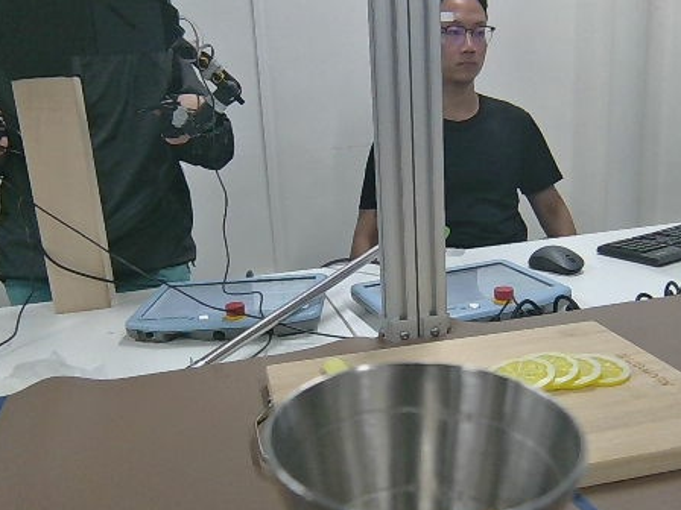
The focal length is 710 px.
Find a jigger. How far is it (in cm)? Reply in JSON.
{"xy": [426, 477], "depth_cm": 15.9}
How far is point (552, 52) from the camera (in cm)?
274.9
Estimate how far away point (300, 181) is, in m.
2.617
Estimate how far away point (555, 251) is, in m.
1.315
